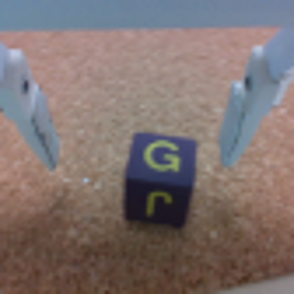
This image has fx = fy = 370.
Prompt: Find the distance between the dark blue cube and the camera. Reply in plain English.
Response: Close to 0.181 metres.

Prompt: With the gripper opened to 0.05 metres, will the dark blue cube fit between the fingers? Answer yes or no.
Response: Yes

